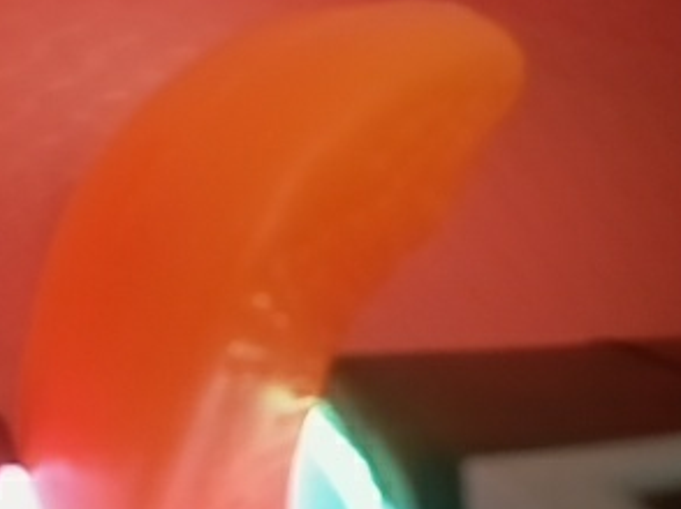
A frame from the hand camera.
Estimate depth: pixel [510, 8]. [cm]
17.4

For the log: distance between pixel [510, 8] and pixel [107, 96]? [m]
0.090

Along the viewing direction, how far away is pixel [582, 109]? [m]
0.181

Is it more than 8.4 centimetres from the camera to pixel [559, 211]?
yep

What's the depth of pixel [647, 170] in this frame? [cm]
18.7

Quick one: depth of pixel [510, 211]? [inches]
7.1

